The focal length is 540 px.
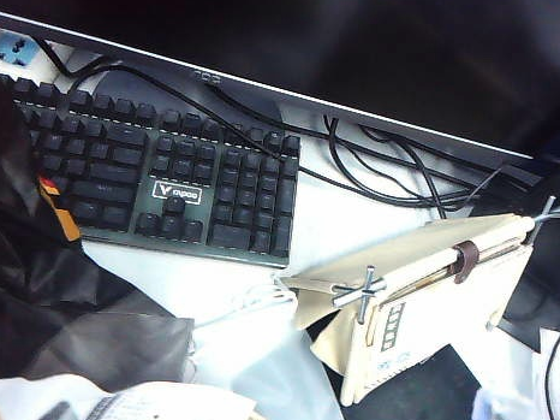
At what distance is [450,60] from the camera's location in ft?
1.340

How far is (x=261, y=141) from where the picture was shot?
54.9cm

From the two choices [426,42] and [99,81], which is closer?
[426,42]

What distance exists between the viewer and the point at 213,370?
1.604 ft

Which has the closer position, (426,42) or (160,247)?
(426,42)

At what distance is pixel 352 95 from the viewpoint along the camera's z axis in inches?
17.95

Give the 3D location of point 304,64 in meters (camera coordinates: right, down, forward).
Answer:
(0.019, -0.115, 0.429)

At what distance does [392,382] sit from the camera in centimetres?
52.4

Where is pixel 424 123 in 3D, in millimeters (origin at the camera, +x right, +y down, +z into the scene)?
(130, -78, 479)

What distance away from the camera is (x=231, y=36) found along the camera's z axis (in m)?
0.415

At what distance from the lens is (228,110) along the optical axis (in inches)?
22.19

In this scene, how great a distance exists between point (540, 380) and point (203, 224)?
0.378 metres

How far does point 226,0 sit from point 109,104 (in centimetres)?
19.1

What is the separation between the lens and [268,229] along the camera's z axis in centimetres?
52.0

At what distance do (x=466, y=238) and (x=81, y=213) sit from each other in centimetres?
33.0

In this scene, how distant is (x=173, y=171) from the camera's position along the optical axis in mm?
517

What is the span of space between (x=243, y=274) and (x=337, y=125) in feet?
0.649

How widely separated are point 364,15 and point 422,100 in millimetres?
104

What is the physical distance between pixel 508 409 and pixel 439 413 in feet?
0.260

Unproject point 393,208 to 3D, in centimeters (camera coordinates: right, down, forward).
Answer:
(12.9, -0.1, 61.1)
